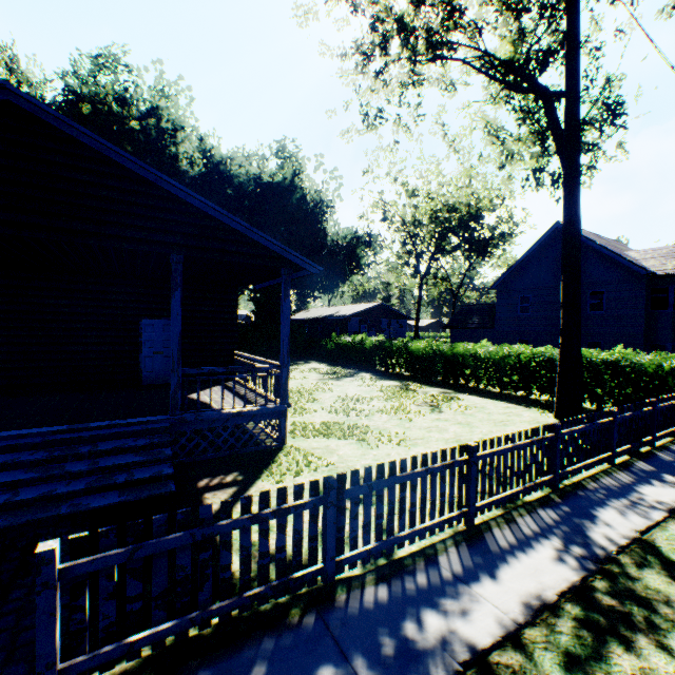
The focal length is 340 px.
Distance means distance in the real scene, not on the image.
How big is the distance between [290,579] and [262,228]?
4048 centimetres

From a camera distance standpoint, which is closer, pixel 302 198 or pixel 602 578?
pixel 602 578

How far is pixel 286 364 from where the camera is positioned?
8477 millimetres

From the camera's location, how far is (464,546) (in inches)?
180

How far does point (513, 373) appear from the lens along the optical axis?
1595 cm

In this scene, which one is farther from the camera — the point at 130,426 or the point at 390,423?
the point at 390,423

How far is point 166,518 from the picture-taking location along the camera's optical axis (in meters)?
3.05

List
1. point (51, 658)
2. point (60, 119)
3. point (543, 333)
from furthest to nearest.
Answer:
point (543, 333), point (60, 119), point (51, 658)

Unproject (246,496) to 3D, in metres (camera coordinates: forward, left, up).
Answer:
(3.42, 0.92, -1.61)

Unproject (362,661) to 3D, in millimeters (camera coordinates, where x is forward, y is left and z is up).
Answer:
(2957, -217, -2842)

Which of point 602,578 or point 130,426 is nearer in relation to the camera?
point 602,578

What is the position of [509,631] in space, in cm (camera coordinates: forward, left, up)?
(330, -169, -287)

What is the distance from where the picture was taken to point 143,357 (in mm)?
11219

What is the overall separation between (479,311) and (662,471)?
89.4 feet

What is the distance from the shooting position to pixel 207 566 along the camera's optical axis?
3.25 meters

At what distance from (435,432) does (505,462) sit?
4.30 m

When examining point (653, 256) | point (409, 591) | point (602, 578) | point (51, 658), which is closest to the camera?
point (51, 658)

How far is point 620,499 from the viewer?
5.99 meters

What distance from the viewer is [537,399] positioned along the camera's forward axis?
49.4 feet

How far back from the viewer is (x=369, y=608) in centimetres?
353

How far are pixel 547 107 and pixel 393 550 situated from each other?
15.4 meters

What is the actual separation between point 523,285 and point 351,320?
21658mm

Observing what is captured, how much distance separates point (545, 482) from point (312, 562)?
4870mm
